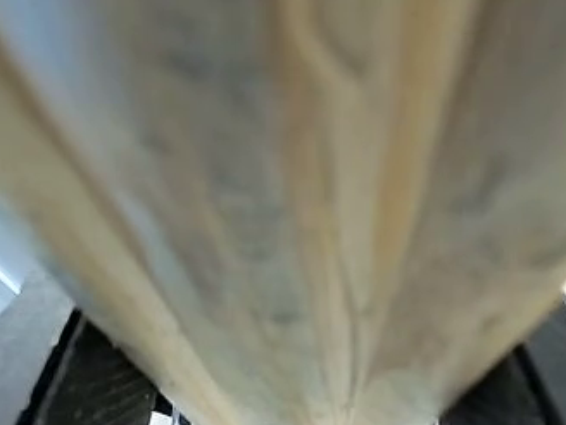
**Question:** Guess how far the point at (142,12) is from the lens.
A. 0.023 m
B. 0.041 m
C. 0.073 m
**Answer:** B.

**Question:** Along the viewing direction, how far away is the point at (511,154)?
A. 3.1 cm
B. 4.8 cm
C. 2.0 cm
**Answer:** B.

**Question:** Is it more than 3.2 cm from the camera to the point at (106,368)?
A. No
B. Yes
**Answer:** B.

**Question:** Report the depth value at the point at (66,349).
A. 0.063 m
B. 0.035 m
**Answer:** A.

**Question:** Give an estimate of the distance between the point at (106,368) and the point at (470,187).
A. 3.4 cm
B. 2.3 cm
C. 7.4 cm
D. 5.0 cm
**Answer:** D.

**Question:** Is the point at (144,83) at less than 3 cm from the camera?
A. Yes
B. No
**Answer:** B.

